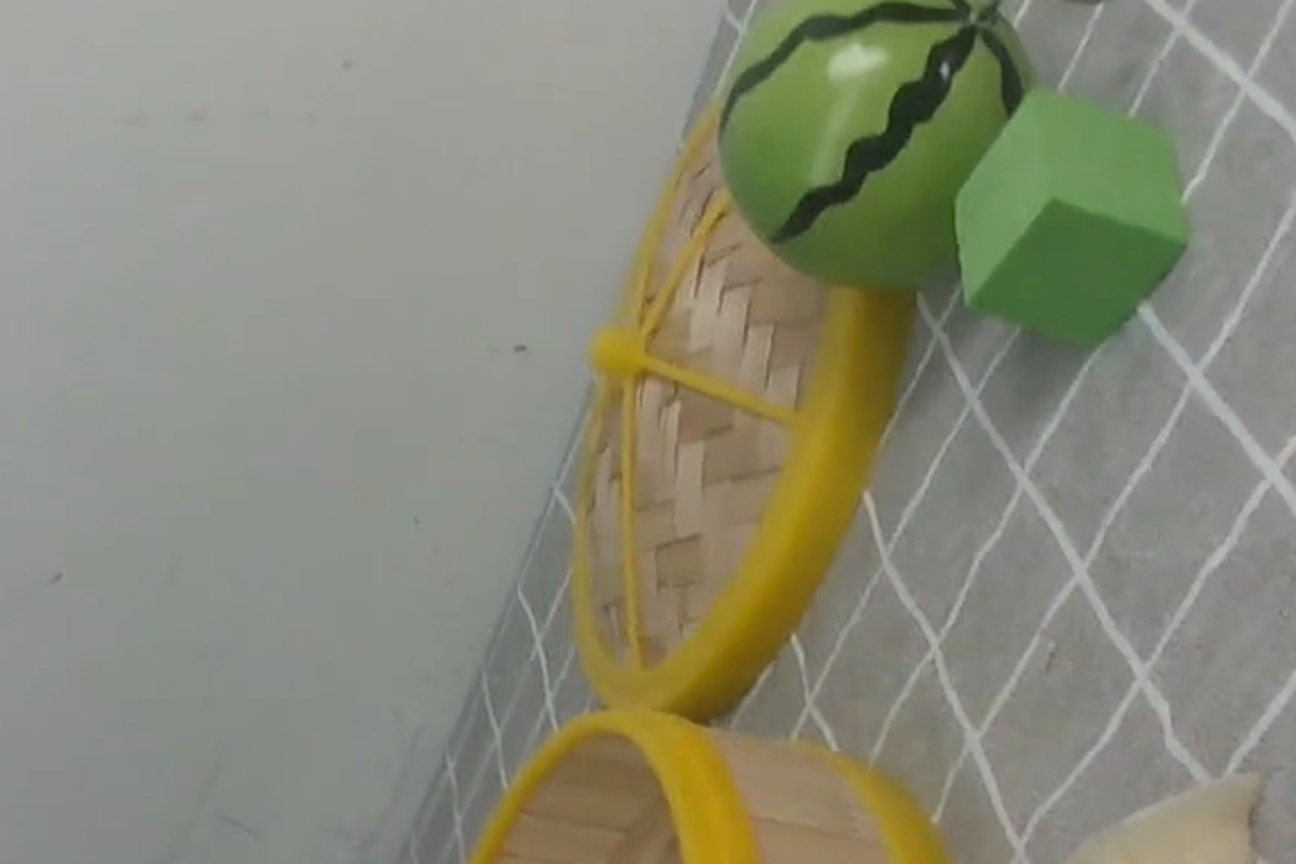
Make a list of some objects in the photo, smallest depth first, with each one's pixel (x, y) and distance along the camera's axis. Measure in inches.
- green cube: [1073, 213]; 16.6 in
- bamboo steamer basket: [742, 405]; 22.9 in

